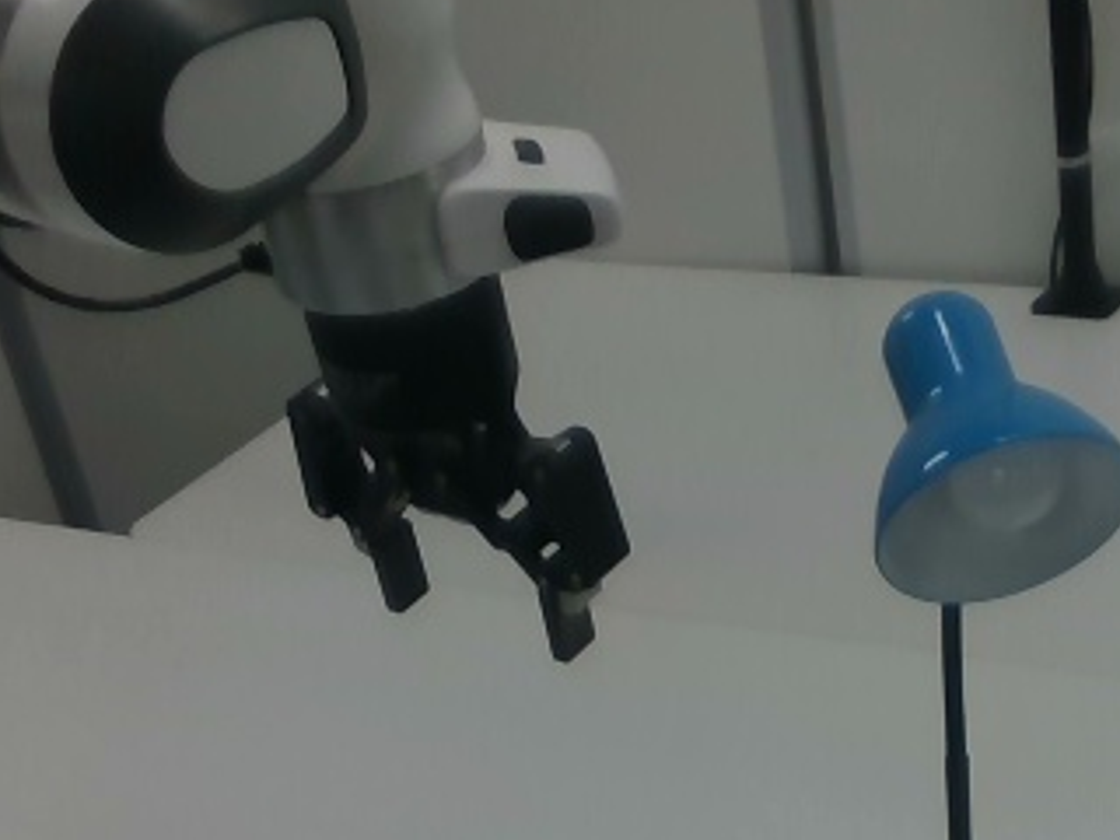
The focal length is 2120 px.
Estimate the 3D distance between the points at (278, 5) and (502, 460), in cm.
20.7
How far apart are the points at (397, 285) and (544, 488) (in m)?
0.10
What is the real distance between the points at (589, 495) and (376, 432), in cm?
8.5
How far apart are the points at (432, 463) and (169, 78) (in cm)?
22.6
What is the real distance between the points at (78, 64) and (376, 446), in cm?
24.2
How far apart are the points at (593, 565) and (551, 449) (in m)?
0.05
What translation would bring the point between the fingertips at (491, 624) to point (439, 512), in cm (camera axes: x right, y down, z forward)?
-1.5, -4.3, -4.6
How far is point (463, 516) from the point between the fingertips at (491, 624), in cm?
6.7
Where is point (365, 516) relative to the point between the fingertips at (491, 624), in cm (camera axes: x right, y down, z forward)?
-5.0, -4.4, -1.8
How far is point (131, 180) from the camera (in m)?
0.65
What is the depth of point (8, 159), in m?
0.66
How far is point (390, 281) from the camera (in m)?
0.76
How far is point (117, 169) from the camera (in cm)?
65.0
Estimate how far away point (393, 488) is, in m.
0.86
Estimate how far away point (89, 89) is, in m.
0.64
